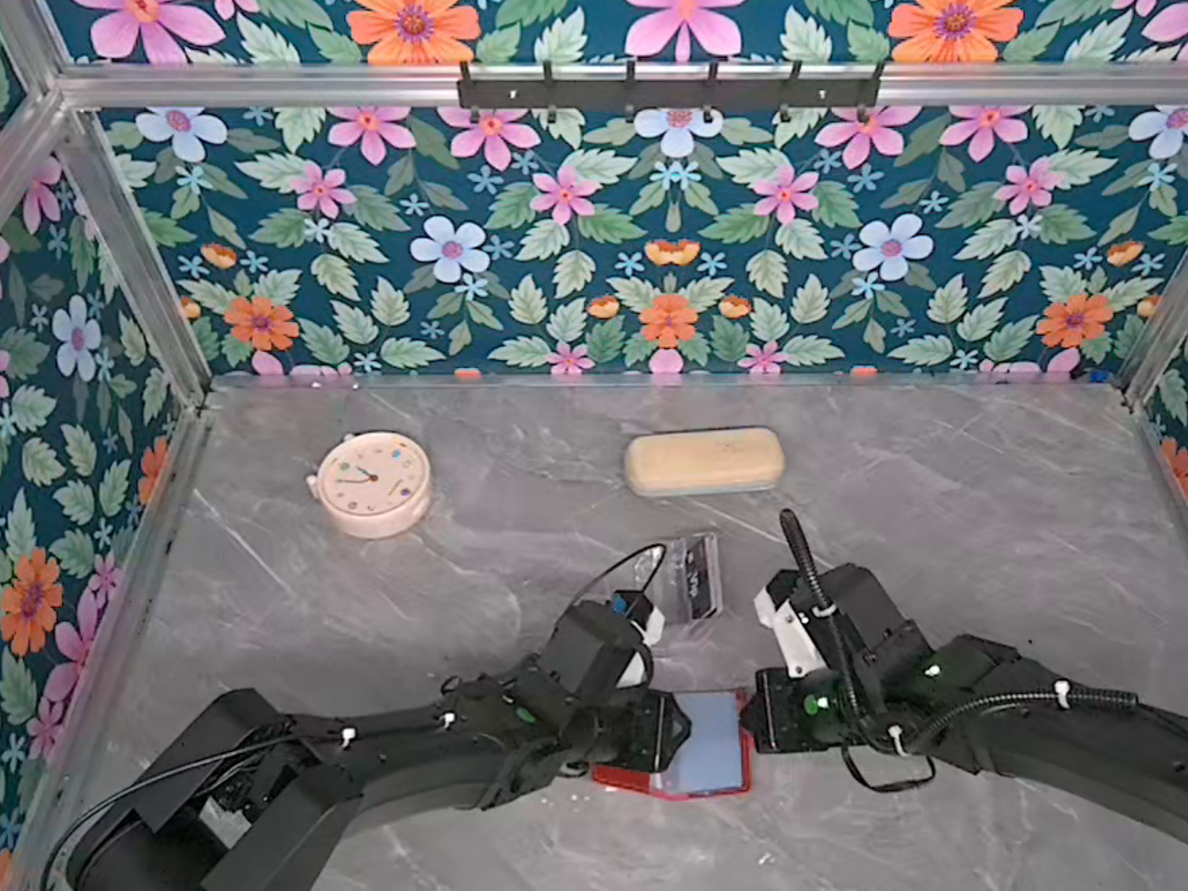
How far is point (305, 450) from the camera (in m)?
1.179
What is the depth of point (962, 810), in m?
0.896
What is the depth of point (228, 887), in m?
0.455
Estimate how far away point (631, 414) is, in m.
1.207
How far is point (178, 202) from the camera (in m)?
1.072
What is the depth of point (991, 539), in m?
1.087
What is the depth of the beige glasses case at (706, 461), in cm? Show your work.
True span ≈ 18.0 cm
Edges: (625, 461), (786, 461)
Span in the image = 786 − 625 = 161 px
Focal length ≈ 990 px
Depth = focal length × true span / span in the image = 990 × 18.0 / 161 = 110.7 cm
